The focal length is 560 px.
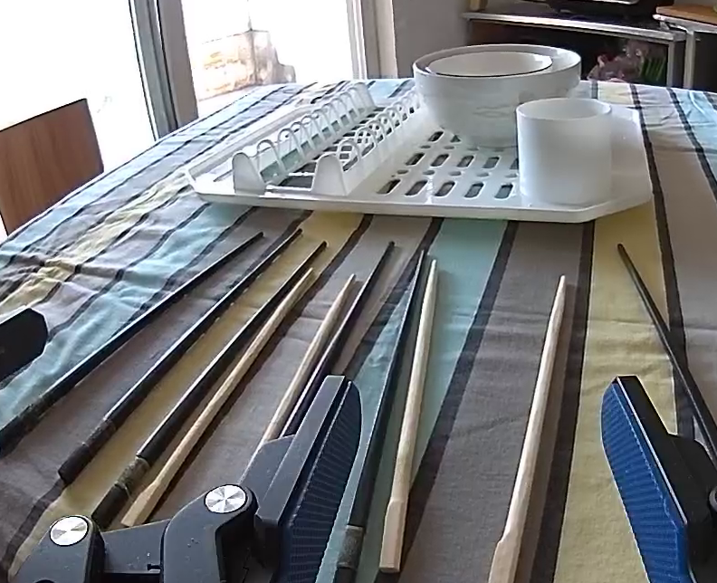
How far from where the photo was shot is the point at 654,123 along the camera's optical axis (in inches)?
20.33

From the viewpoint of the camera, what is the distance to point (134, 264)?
392 millimetres

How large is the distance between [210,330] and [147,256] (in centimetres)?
12.8

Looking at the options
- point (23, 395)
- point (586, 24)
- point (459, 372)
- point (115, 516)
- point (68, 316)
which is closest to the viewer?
point (115, 516)

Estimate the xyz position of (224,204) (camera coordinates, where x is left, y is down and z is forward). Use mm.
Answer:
(116, -72, 464)

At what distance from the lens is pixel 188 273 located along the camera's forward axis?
368 millimetres

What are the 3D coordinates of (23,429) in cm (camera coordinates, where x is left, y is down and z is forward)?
(18.6, 7.6, 25.7)

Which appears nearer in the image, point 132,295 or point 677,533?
point 677,533

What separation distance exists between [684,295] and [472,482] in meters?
0.17

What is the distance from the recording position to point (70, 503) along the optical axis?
0.706ft

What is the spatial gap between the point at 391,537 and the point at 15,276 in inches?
15.36

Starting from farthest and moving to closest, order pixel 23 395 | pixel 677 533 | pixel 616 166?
pixel 616 166 > pixel 23 395 > pixel 677 533

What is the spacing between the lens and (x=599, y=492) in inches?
7.40

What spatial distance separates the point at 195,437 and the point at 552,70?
15.02 inches

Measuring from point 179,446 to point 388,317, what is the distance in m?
0.13

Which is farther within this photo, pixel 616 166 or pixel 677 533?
pixel 616 166

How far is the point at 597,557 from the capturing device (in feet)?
0.55

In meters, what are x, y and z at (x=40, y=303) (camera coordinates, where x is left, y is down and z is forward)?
(0.240, 0.013, 0.368)

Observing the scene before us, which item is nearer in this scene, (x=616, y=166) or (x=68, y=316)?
(x=68, y=316)

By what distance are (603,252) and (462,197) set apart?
111mm

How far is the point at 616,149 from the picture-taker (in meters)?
0.43

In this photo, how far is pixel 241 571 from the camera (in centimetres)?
7.3

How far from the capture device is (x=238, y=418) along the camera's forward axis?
25.3 cm
